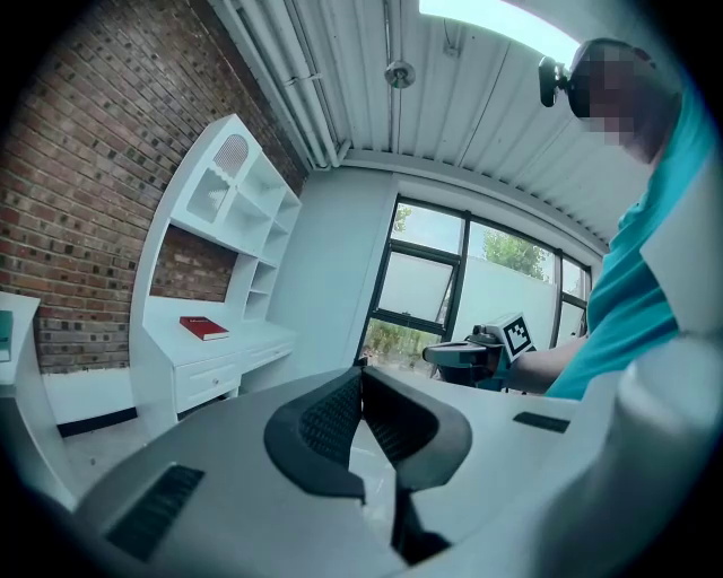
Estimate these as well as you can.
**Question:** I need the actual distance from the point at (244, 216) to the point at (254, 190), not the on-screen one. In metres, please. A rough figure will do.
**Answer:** approximately 0.24 metres

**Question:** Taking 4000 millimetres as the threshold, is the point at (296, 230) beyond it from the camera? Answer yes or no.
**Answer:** no

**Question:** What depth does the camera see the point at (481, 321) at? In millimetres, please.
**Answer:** approximately 1827 millimetres

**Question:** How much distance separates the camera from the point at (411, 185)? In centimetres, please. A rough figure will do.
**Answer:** approximately 182 centimetres

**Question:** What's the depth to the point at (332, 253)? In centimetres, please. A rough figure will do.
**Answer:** approximately 175 centimetres

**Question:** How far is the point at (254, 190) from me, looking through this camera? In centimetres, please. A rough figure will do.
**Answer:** approximately 117 centimetres

